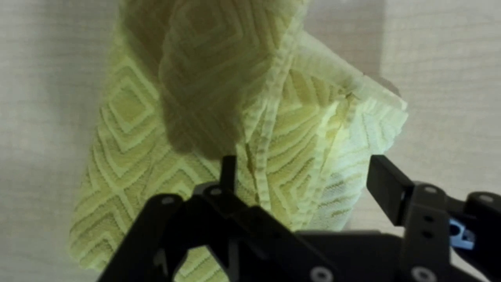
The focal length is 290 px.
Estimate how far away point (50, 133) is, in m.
0.212
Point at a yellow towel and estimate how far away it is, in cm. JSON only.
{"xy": [228, 85], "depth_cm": 16.7}
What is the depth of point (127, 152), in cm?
18.5
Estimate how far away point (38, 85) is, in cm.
20.4
